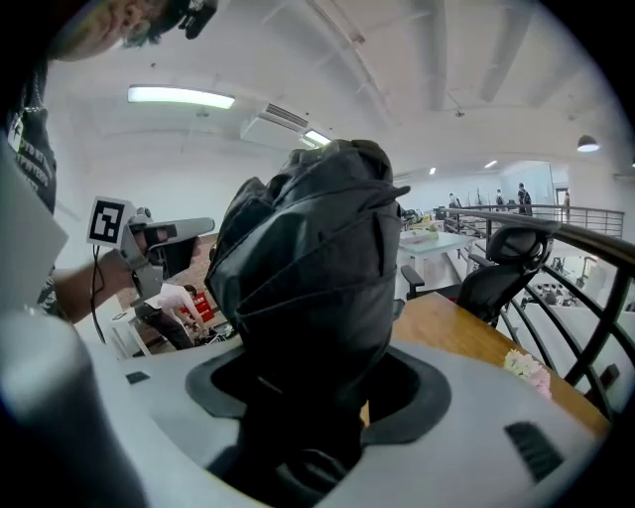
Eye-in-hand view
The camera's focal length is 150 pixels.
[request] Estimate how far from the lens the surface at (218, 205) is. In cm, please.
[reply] 227.5 cm
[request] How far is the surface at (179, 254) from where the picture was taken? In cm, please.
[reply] 18.1 cm
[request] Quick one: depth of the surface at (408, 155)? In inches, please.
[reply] 115.9 in
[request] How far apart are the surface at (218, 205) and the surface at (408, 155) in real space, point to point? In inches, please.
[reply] 170.2 in
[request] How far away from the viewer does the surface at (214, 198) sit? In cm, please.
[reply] 219.3 cm
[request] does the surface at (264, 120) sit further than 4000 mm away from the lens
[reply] no
